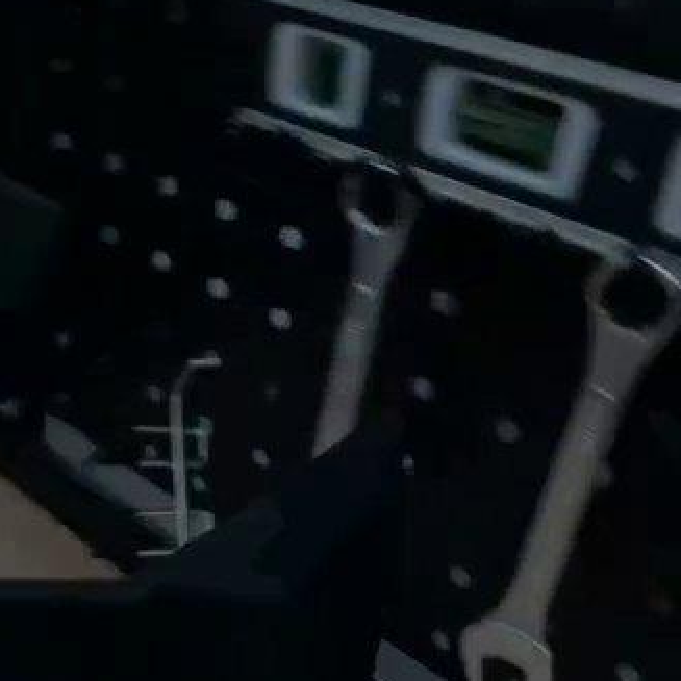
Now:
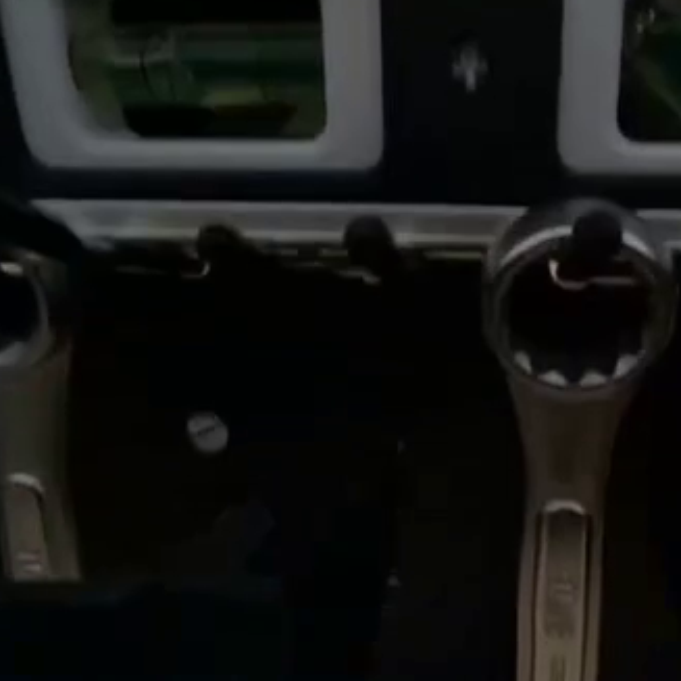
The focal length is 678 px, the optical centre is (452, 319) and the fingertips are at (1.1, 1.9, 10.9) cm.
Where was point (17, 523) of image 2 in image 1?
[356, 308]
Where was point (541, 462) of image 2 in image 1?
[599, 367]
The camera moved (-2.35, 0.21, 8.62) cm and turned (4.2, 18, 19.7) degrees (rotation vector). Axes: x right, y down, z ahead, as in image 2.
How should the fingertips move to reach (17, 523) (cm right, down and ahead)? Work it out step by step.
Same point in image 1: (356, 308)
Lens distortion: small
Without the rotation = (356, 308) rotated by (-4.2, -18, -19.7) degrees = (135, 434)
Shift in x = 135 − 17 = 118 px
Pixels from centre = 135 − 452 = -317 px
Depth = (focal length × move right − pixels from centre × move ahead) / shift = (678 × (-2.35) − (-317) × 8.62) / 118 = (-1593.3 − (-2732.54)) / 118 = 1139.24 / 118 = 9.7 cm
Right of the camera = (x − centre x) × depth / focal length = (17 − 452) × 9.7 / 678 = -6.2 cm
Down from the camera = (y − centre y) × depth / focal length = (523 − 319) × 9.7 / 678 = 2.9 cm
Offset = (right, down, depth) − fingertips = (-6.2, 2.9, 9.7) − (1.1, 1.9, 10.9) = (-7.3, 1.0, -1.2) cm
Between the fingers? no
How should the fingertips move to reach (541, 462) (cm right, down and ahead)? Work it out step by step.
Same point in image 1: (599, 367)
Lens distortion: small
Without the rotation = (599, 367) rotated by (-4.2, -18, -19.7) degrees = (404, 400)
Shift in x = 404 − 541 = -137 px
Pixels from centre = 404 − 452 = -48 px
Depth = (focal length × move right − pixels from centre × move ahead) / shift = (678 × (-2.35) − (-48) × 8.62) / (-137) = (-1593.3 − (-413.76)) / (-137) = -1179.54 / (-137) = 8.6 cm
Right of the camera = (x − centre x) × depth / focal length = (541 − 452) × 8.6 / 678 = 1.1 cm
Down from the camera = (y − centre y) × depth / focal length = (462 − 319) × 8.6 / 678 = 1.8 cm
Offset = (right, down, depth) − fingertips = (1.1, 1.8, 8.6) − (1.1, 1.9, 10.9) = (0.0, -0.1, -2.3) cm
Between the fingers? yes
